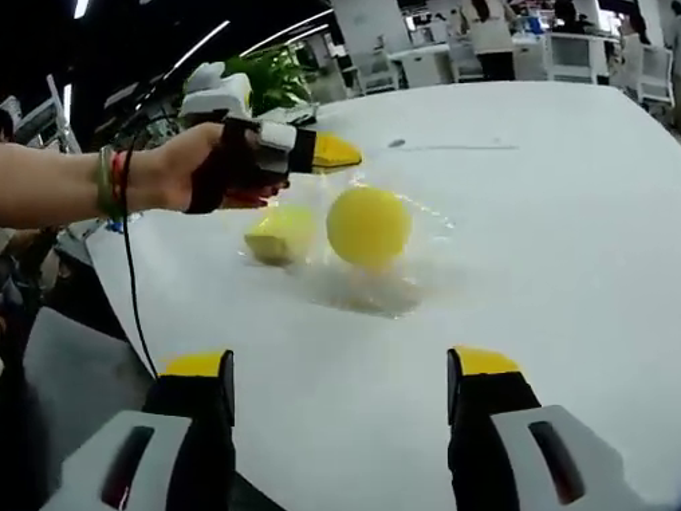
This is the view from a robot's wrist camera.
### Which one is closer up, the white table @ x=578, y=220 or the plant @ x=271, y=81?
The white table is closest.

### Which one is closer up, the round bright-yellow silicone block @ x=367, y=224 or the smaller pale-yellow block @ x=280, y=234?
The round bright-yellow silicone block is closest.

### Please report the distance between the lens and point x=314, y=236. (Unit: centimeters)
Looks like 40.2 cm.

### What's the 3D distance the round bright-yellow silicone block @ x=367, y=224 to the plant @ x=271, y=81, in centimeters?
68.0 cm

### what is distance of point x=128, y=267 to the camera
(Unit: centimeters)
Approximately 58.5 cm.

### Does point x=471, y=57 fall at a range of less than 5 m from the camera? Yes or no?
yes

